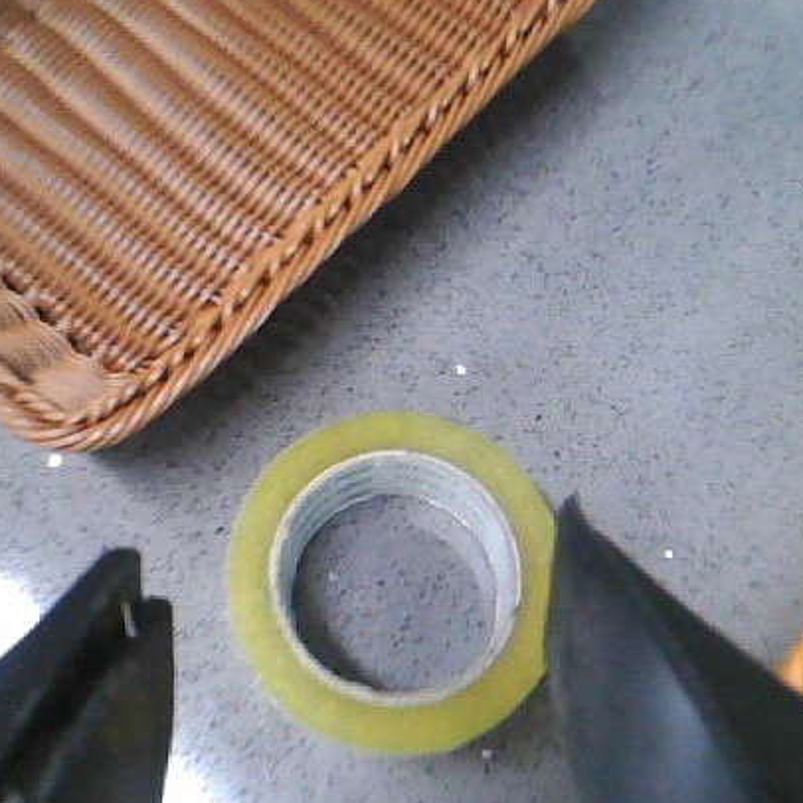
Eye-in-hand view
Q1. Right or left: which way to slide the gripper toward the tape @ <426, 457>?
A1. right

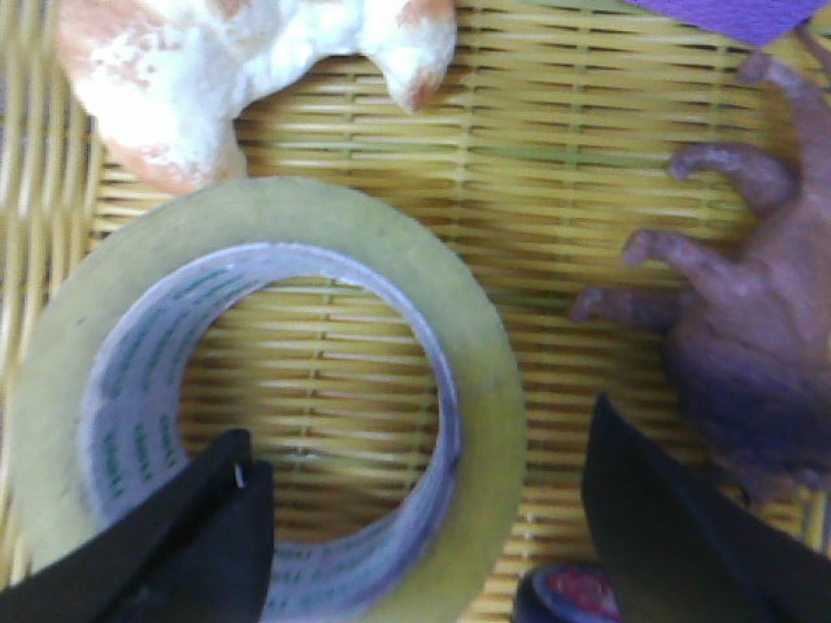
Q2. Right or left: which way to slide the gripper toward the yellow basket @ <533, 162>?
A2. right

